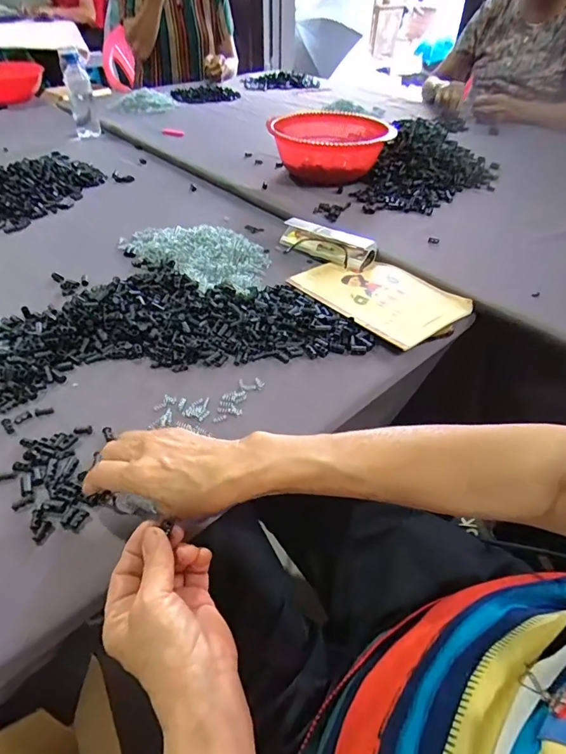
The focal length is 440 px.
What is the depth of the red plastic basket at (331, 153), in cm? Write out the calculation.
Opposite edges: (267, 131), (397, 131)
Actual size ≈ 25.8 cm
Size in the image = 397 - 267 = 130 px
Depth = focal length × actual size / size in the image = 440 × 25.8 / 130 = 87.3 cm
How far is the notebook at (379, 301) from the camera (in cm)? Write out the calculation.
Opposite edges: (288, 280), (472, 311)
Actual size ≈ 25.1 cm
Size in the image = √((472 - 288)² + (311 - 280)²) = 187 px
Depth = focal length × actual size / size in the image = 440 × 25.1 / 187 = 59.1 cm
